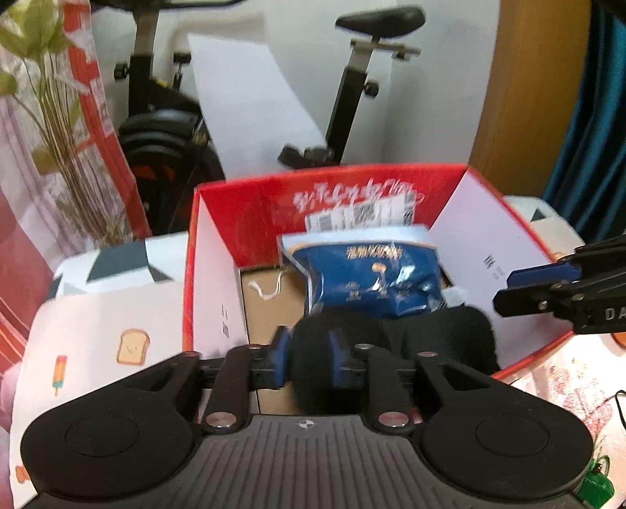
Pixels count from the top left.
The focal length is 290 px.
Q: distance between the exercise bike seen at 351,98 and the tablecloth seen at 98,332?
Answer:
It comes to 80.0 cm.
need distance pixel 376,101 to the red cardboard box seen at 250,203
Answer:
My estimate is 99.4 cm.
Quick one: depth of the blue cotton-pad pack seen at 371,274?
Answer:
25.5 cm from the camera.
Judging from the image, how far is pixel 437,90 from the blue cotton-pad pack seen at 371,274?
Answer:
Somewhere around 76.3 cm.
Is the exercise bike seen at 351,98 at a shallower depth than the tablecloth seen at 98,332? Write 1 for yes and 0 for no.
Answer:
0
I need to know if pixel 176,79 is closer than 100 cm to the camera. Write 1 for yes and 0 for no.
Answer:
1
